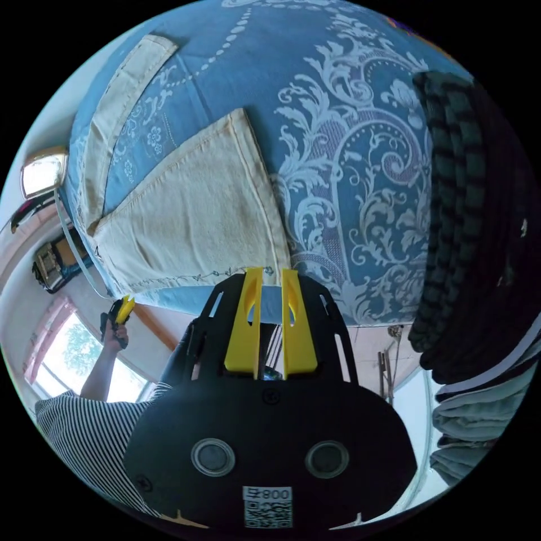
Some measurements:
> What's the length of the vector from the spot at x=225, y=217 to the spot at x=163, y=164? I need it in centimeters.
14.1 cm.
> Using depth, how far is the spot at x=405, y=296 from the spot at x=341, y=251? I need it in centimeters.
12.1 cm.
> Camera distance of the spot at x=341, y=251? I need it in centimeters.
17.5 cm.
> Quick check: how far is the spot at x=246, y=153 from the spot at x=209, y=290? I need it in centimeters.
24.9 cm.
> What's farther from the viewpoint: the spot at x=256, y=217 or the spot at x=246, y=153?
The spot at x=256, y=217.
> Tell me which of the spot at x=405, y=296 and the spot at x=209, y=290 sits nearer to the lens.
The spot at x=405, y=296.
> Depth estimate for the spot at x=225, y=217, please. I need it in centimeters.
19.5 cm.
